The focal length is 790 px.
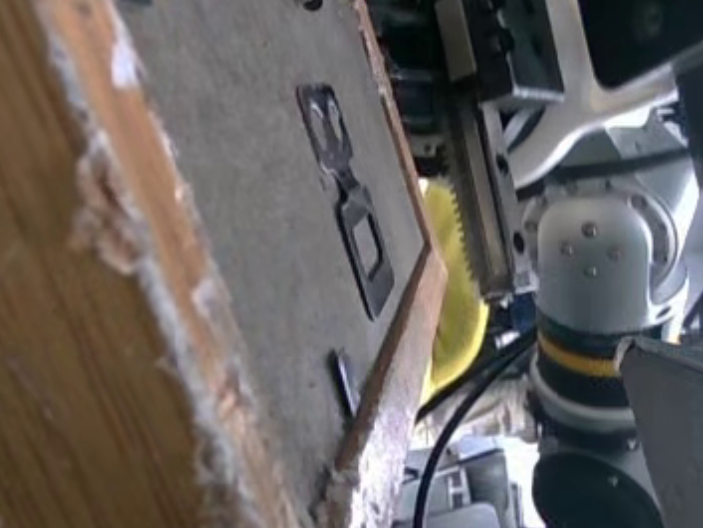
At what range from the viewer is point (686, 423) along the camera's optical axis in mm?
90

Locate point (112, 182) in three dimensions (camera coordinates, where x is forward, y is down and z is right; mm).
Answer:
(51, -5, -16)

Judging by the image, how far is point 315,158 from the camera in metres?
0.115

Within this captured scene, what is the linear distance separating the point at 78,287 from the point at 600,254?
269mm

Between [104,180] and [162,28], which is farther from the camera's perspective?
[162,28]

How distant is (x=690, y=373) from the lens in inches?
3.46

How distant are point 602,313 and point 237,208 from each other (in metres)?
0.259

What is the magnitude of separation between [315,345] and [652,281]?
0.799 feet

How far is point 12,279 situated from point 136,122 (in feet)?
0.047

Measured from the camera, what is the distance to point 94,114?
0.172 ft

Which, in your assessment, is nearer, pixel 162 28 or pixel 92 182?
pixel 92 182

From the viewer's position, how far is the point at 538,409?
1.158ft

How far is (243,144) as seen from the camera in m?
0.085

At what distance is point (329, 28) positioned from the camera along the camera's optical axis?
140mm

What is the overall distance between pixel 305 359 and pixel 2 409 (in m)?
0.038

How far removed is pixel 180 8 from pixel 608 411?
0.289m

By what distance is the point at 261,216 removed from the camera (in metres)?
0.084

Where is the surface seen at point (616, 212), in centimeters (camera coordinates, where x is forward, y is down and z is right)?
(28.9, -1.8, 9.4)

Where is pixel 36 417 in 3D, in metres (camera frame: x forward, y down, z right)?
(0.053, 0.011, -0.022)

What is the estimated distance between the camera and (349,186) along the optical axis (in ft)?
0.427
